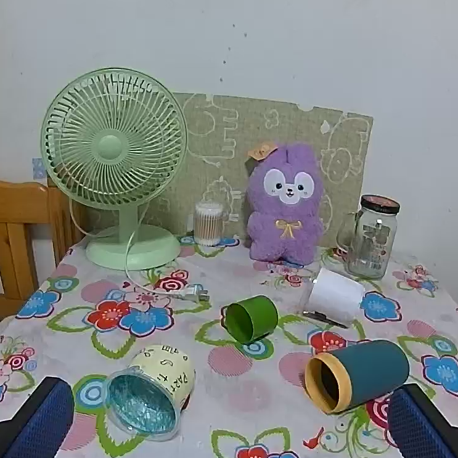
Q1. To get the small container at x=370, y=251 onto the green fan, is the required image direction down or up?
A1. up

Q2. Considering the location of the small green cup at x=249, y=318, what displacement along the camera's left/right, up/down and forward/back would the green fan at x=113, y=126 need to reach it? Use millimetres.
A2. right: 183; down: 255; back: 33

Q3. In the photo, is the small container at x=370, y=251 further right or further left than the small green cup?
A3. right

Q4. Horizontally, relative to the green fan, is the purple plush toy left or right in the picture?
A4. right

Q5. Would the purple plush toy turn out too wide for fingers spreading to 300 mm? Write 1 for yes and 0 for no.
A5. 0

Q6. Vertically in the image, from the purple plush toy to the small green cup: up or down?
A6. down

